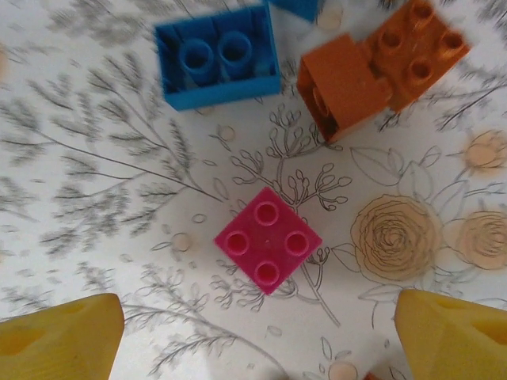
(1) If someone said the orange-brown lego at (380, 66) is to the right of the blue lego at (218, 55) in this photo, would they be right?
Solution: Yes
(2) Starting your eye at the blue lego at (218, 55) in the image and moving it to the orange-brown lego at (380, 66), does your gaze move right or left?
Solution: Right
